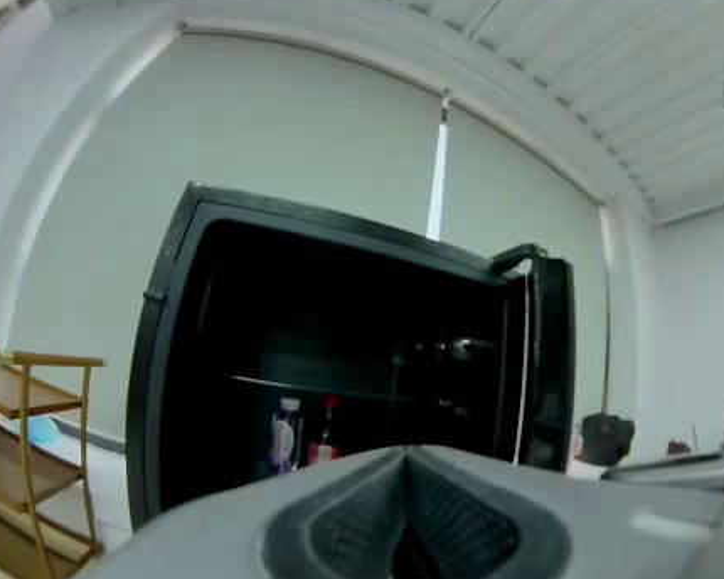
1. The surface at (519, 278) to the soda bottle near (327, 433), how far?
Approx. 39.4 cm.
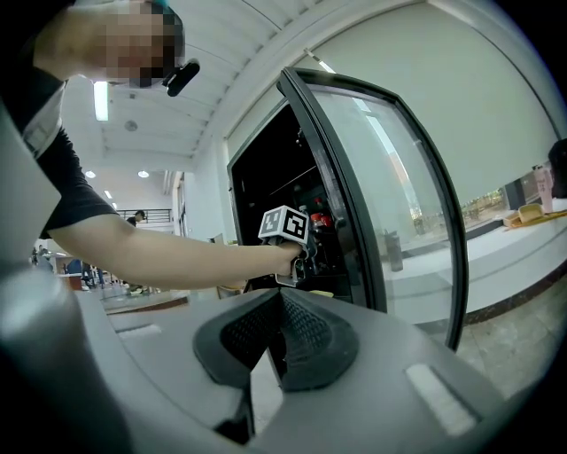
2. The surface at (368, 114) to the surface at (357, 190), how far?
Approx. 102.5 cm.
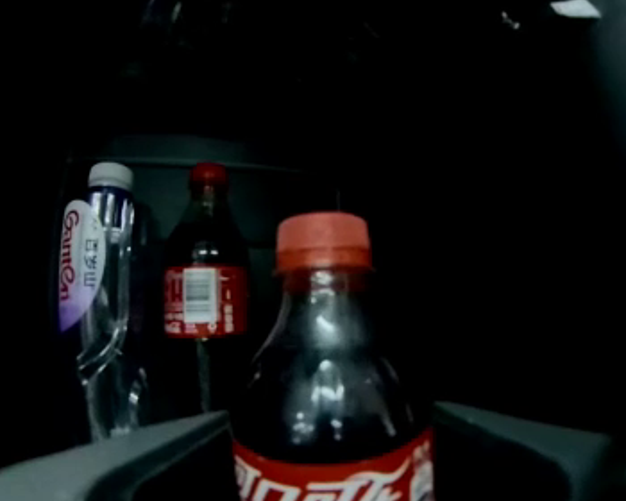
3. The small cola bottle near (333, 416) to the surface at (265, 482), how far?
Approx. 4.2 cm.
